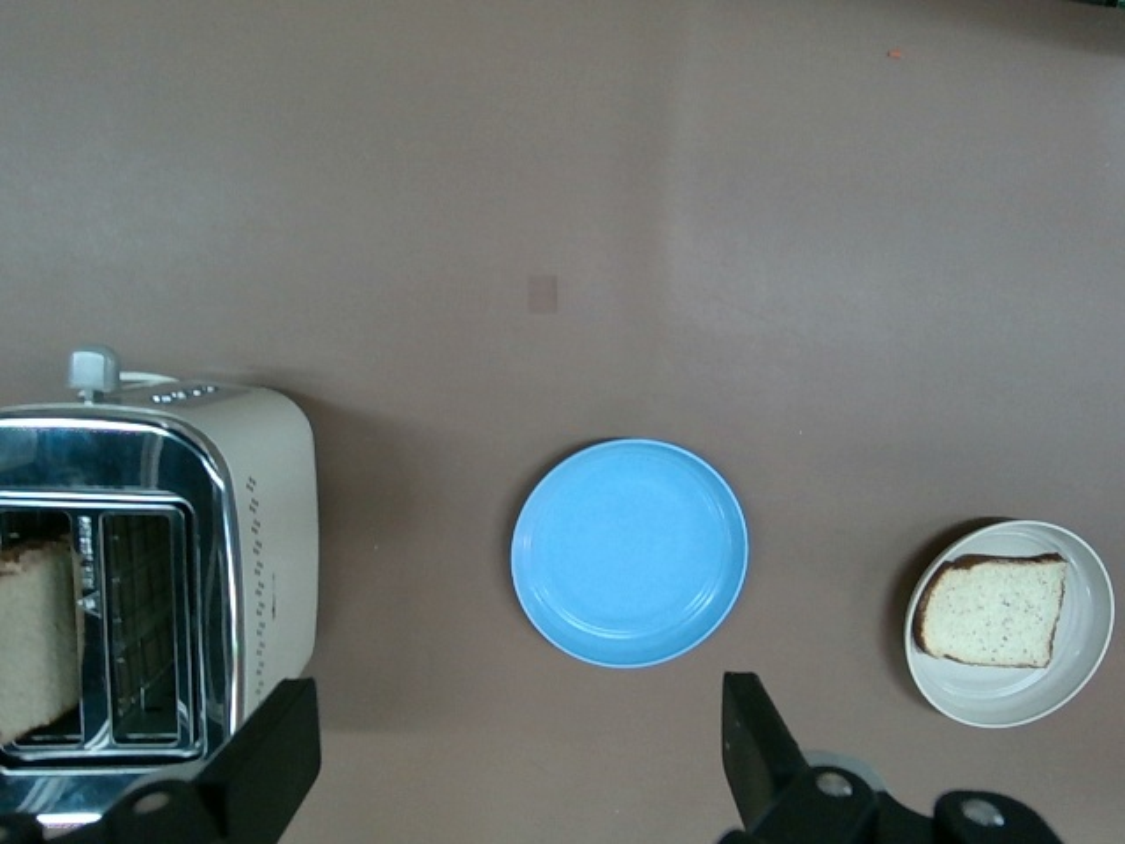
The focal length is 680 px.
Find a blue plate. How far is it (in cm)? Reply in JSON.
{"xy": [630, 544], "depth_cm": 58.2}
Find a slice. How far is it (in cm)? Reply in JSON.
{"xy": [990, 611], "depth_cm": 60.3}
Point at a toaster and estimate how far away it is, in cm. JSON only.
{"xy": [173, 484], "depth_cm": 36.9}
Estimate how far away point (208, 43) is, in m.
0.499
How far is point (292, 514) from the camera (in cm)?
48.2
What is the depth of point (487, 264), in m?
0.542
